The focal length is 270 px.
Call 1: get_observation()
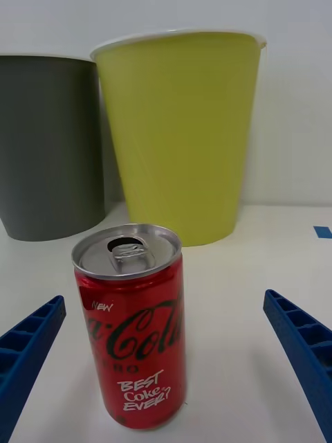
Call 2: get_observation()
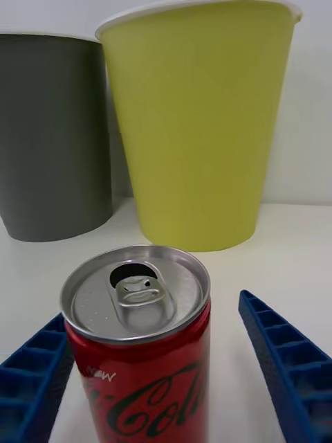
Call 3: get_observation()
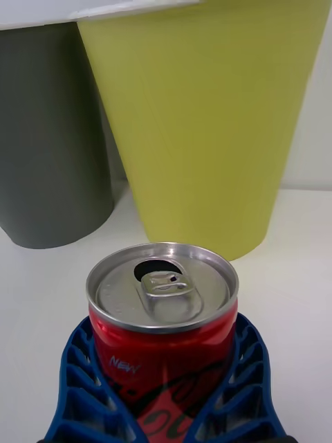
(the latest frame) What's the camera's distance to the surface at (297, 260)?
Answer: Approximately 28.4 cm.
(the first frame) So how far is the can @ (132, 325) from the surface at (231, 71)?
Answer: I'd say 25.7 cm.
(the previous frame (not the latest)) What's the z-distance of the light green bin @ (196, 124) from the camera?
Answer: The light green bin @ (196, 124) sits about 24.4 cm away.
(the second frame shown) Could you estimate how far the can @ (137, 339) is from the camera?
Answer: Depth: 7.6 cm.
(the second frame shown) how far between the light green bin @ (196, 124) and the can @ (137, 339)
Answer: I get 21.1 cm.
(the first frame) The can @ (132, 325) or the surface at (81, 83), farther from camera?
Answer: the surface at (81, 83)
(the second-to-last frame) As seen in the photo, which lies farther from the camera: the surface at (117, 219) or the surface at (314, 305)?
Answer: The surface at (117, 219) is further away.
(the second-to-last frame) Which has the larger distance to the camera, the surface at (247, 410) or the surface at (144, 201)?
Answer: The surface at (144, 201) is further away.
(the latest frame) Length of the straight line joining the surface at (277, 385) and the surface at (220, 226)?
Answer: Approximately 13.6 cm.
